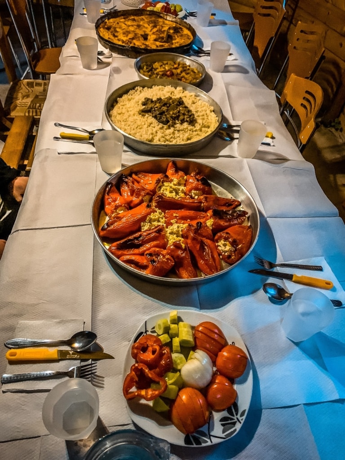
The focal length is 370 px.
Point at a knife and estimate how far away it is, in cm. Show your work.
Position in the image: (52, 355)
Endpoints: (6, 355), (112, 356)
Apparent span = sqrt((112 - 6)^2 + (356 - 355)^2) = 106 px
Actual span ≈ 19.8 cm
Depth = focal length * actual span / apparent span = 370 * 19.8 / 106 = 69.1 cm
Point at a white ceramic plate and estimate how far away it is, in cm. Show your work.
Position in the image: (217, 418)
Endpoints: (179, 311), (202, 445)
Apparent span = sqrt((202 - 179)^2 + (445 - 311)^2) = 136 px
Actual span ≈ 22.9 cm
Depth = focal length * actual span / apparent span = 370 * 22.9 / 136 = 62.3 cm
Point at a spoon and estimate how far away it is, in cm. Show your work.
Position in the image: (71, 342)
Endpoints: (5, 344), (96, 340)
Apparent span = sqrt((96 - 5)^2 + (344 - 340)^2) = 91 px
Actual span ≈ 17.4 cm
Depth = focal length * actual span / apparent span = 370 * 17.4 / 91 = 70.7 cm
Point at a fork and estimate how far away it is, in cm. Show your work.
Position in the image: (293, 266)
Endpoints: (254, 259), (323, 268)
Apparent span = sqrt((323 - 254)^2 + (268 - 259)^2) = 70 px
Actual span ≈ 16.5 cm
Depth = focal length * actual span / apparent span = 370 * 16.5 / 70 = 87.2 cm
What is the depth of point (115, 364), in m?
0.700
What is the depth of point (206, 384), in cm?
64.2
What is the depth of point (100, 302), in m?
0.786
